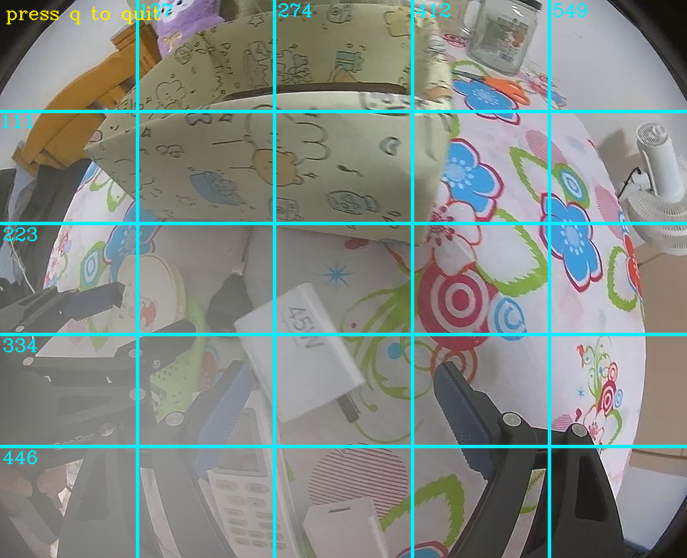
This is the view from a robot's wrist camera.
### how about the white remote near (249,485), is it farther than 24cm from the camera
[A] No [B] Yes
[A]

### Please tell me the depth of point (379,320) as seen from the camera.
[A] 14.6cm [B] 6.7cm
[A]

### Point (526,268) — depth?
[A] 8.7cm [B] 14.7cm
[B]

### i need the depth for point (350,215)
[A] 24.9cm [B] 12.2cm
[B]

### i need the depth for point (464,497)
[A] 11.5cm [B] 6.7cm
[A]

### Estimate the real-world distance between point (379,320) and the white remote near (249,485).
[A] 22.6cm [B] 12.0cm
[B]

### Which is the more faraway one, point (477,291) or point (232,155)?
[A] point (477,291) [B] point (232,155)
[A]

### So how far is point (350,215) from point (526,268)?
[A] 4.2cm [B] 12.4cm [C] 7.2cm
[B]

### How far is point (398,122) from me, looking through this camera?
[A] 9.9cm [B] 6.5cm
[B]

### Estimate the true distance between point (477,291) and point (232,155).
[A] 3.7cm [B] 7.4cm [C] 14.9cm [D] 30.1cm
[C]

